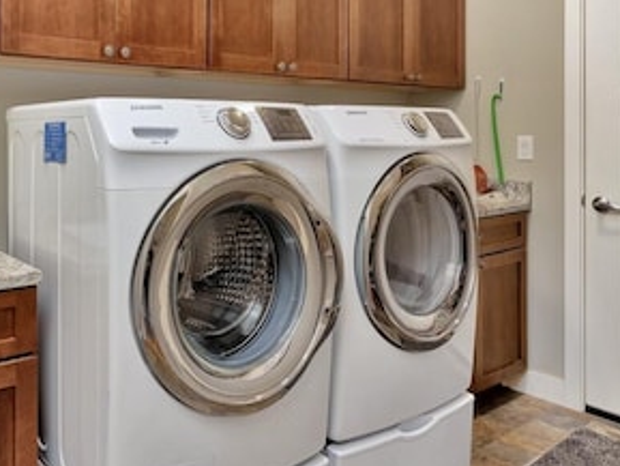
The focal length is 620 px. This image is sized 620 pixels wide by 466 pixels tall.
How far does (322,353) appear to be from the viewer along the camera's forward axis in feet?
5.76

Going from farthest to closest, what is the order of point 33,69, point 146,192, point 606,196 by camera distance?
point 606,196
point 33,69
point 146,192

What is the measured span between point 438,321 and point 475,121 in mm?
1513

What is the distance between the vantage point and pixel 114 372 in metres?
1.32

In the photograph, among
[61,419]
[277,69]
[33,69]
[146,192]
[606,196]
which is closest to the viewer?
[146,192]

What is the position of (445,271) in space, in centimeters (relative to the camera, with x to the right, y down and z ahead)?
(43, 11, 225)

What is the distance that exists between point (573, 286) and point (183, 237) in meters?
2.21

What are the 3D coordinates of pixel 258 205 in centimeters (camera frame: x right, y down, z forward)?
(-13, -7, 156)

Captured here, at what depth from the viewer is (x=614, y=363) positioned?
304cm

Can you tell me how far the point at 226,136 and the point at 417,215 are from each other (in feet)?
3.16

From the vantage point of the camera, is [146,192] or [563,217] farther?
[563,217]

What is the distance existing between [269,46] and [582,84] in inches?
57.1

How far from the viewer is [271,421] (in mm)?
1638

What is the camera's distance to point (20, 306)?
1.40 metres

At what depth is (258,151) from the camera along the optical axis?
1.52 m

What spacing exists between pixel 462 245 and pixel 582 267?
41.9 inches

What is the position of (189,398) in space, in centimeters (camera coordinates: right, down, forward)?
(-28, 37, 143)

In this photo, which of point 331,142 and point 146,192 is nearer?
point 146,192

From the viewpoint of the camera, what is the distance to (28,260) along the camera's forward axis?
170 cm

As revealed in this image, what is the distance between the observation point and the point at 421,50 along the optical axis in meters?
3.02

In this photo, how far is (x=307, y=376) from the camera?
1.72m

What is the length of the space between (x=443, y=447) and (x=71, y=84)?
174 centimetres

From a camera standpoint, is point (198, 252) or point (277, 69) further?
point (277, 69)
